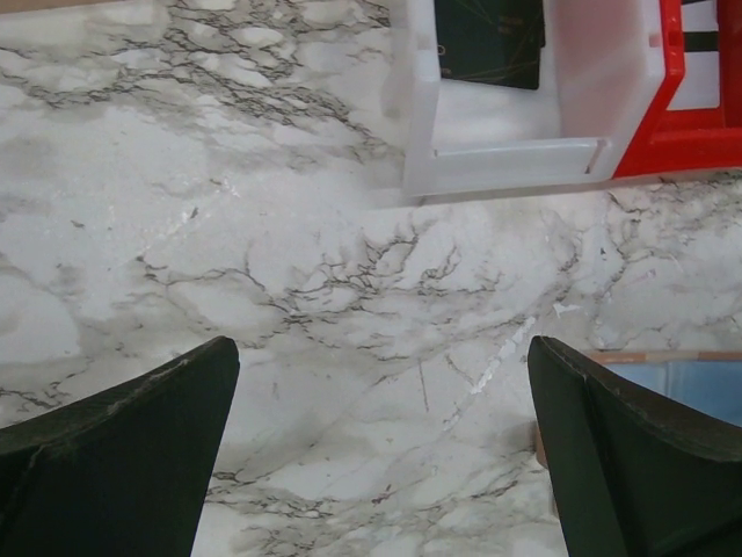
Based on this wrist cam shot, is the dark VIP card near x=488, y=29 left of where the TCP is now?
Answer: No.
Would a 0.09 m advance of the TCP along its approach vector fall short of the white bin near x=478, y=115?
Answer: Yes.
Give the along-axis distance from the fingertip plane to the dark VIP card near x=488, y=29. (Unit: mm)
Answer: Around 218 mm to go.
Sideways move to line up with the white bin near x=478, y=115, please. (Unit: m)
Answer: Looks like 0.049 m to the right.
